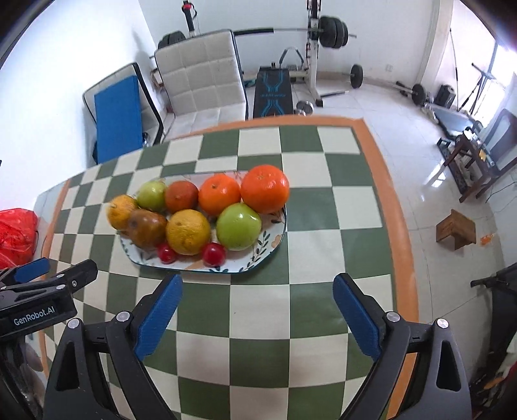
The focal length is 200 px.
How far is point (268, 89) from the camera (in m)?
1.34
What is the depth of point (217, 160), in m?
0.36
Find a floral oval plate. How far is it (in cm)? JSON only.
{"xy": [239, 261], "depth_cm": 25.9}
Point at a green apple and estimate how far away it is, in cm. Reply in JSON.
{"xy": [239, 225], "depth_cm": 23.6}
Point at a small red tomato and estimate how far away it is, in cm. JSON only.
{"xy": [214, 253], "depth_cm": 24.4}
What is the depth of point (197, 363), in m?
0.22
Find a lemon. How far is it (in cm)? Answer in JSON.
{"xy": [189, 232], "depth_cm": 23.3}
